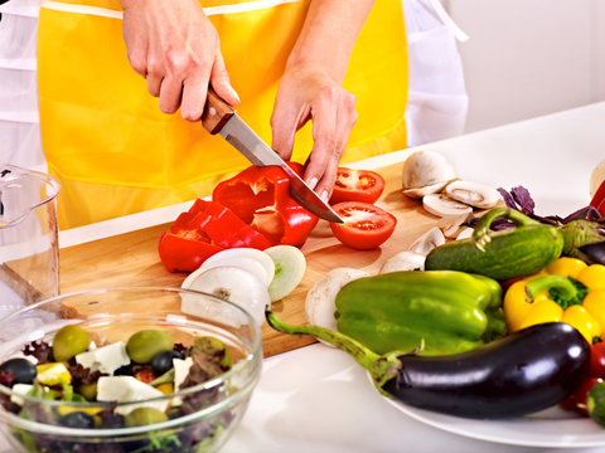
Input: How far off is the red bell pepper at [204, 235] from whoever took this picture? Answer in a sentence.
Output: Seen from the camera, the red bell pepper at [204, 235] lies at a depth of 141.7 centimetres.
Input: What's the depth of the green bell pepper at [421, 311] in this frame? Answer in a sentence.
Output: The z-distance from the camera to the green bell pepper at [421, 311] is 114.7 centimetres.
Input: What's the distance to the eggplant at [475, 371] from the camera position? Answer in a sentence.
Output: Looking through the camera, the eggplant at [475, 371] is about 105.2 centimetres away.
Input: How much distance lies between the eggplant at [475, 371] and the knife at [260, 152], point to point? Answer in a sentence.
Output: The vector from the eggplant at [475, 371] to the knife at [260, 152] has a length of 46.8 centimetres.
